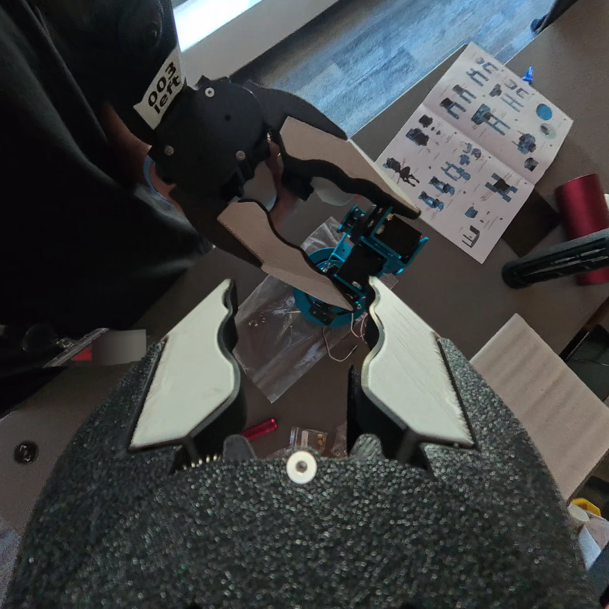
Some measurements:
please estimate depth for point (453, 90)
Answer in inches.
Approximately 21.0 inches.
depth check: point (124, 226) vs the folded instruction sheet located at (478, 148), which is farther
The folded instruction sheet located at (478, 148).
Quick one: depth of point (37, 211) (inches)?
Approximately 9.1 inches.
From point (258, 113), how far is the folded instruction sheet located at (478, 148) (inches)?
Approximately 22.3 inches.
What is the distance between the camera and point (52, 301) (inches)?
Approximately 11.0 inches.
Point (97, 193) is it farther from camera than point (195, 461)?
Yes.
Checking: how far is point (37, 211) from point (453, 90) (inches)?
Approximately 28.6 inches.
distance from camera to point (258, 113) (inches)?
Approximately 6.1 inches.
